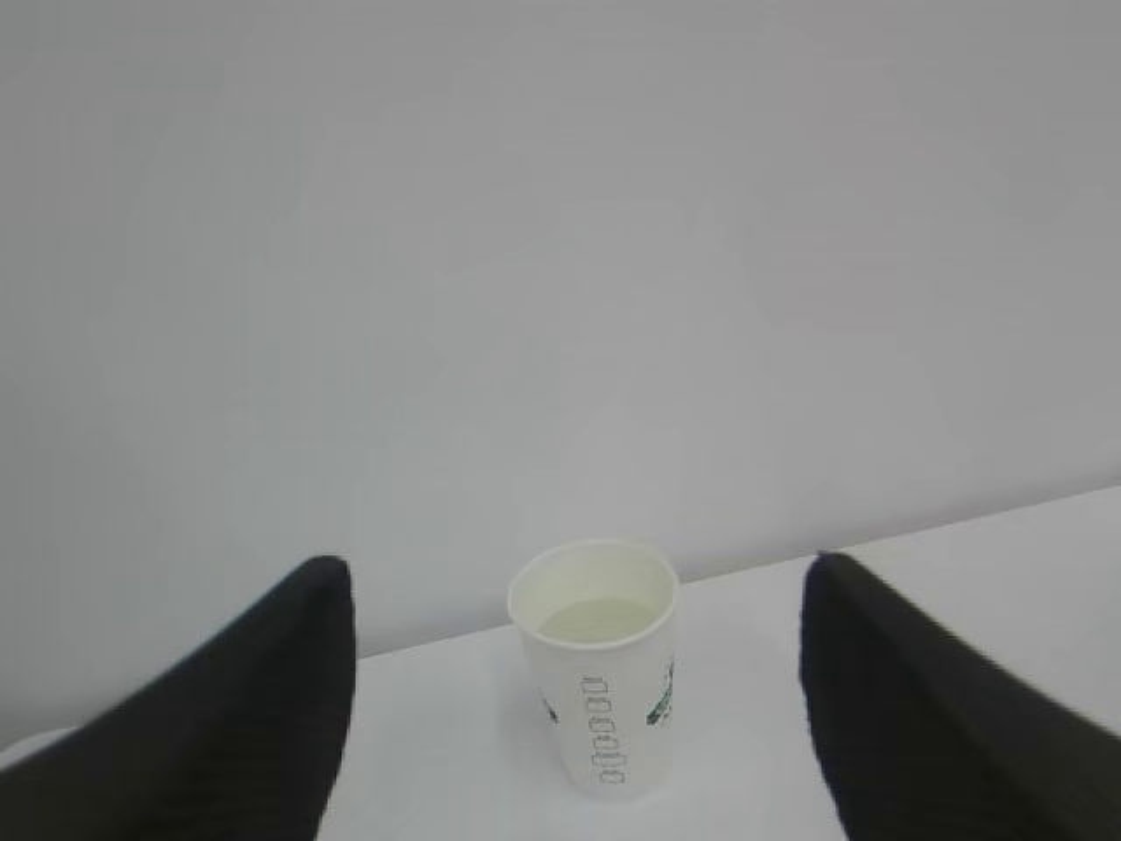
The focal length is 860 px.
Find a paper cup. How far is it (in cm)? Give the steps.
Location: (589, 605)
Edge pixels: (583, 791), (596, 539)
Size in the image = √((596 - 583)² + (791 - 539)²) = 252 px
Actual size ≈ 13.1 cm
Distance = focal length × actual size / size in the image = 860 × 13.1 / 252 = 44.7 cm
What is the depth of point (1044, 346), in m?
0.601
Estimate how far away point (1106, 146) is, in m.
0.534
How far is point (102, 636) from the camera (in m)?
0.574
